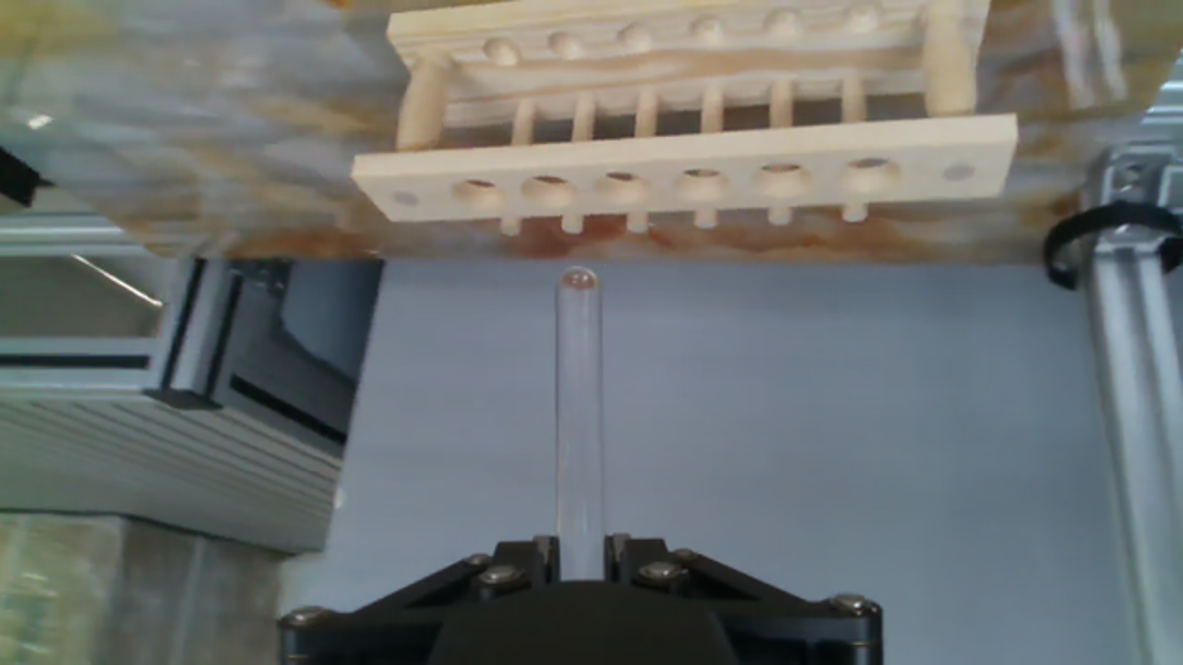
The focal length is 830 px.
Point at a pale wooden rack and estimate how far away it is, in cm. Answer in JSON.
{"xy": [524, 61], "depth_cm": 36.1}
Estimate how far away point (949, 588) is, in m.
0.591
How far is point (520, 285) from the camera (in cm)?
73.6
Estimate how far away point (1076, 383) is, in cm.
62.7
